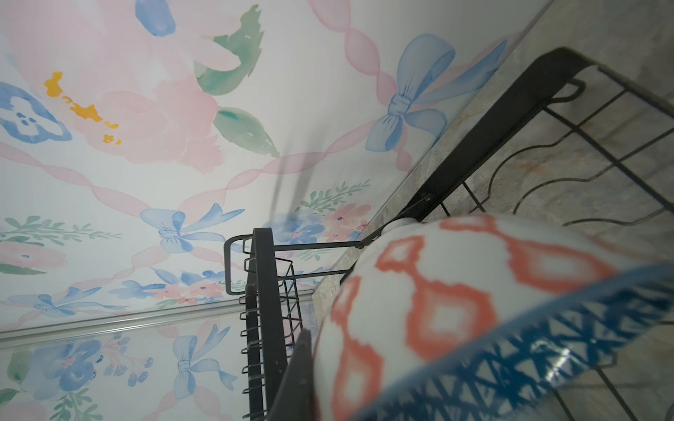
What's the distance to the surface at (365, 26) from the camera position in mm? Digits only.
216
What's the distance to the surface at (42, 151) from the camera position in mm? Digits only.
252
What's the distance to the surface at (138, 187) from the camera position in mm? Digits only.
318
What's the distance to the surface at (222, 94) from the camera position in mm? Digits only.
241
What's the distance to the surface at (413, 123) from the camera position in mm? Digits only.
318
